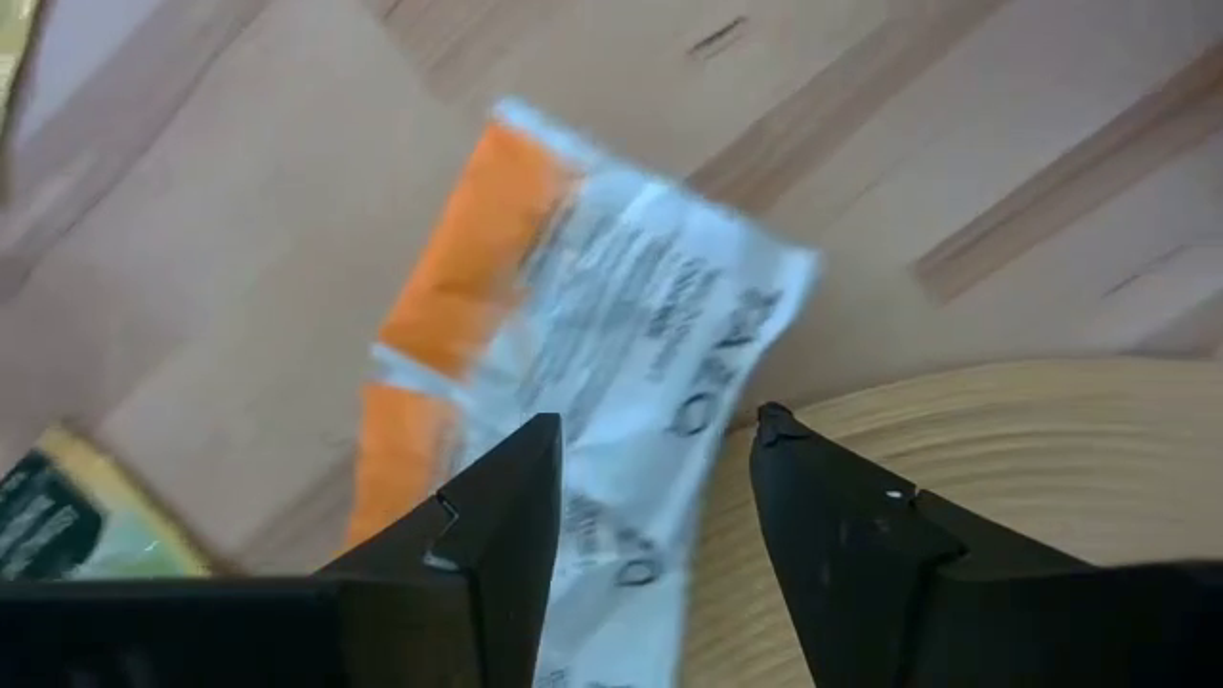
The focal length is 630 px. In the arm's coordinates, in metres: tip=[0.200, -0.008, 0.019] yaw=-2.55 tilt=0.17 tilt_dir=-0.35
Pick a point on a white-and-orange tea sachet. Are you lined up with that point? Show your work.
White-and-orange tea sachet: pixel (612, 404)
Going straight down, the gripper lands at: (670, 406)
Offset right in the image ≈ -0.012 m
Offset up in the image ≈ 0.000 m
Image right, in the arm's axes = (cos(yaw), sin(yaw)) = (cos(-2.55), sin(-2.55)) = (-0.830, -0.558)
Image up, in the arm's axes = (-sin(yaw), cos(yaw)) = (0.558, -0.830)
Move = offset right × image right + offset up × image up = -0.012 × (-0.830, -0.558) + 0.000 × (0.558, -0.830) = (0.010, 0.007) m
New position = tip + move = (0.200, -0.008) + (0.010, 0.007) = (0.210, -0.001) m
Distance to move = √(0.010² + 0.007²) = 0.012 m
Lined up (within 0.02 m)? 0.012 < 0.02, so yes
